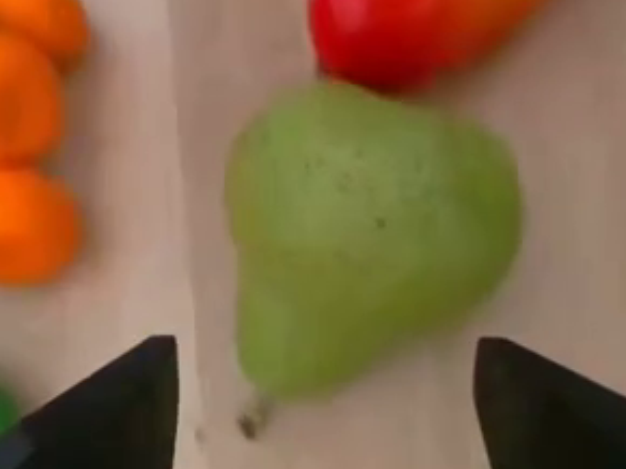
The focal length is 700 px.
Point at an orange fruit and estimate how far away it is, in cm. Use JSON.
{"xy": [7, 212], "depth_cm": 21.4}
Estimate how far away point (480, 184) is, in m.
0.164
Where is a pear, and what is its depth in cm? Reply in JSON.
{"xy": [372, 184], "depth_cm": 16.0}
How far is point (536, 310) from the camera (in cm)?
21.6
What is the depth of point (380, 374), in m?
0.220
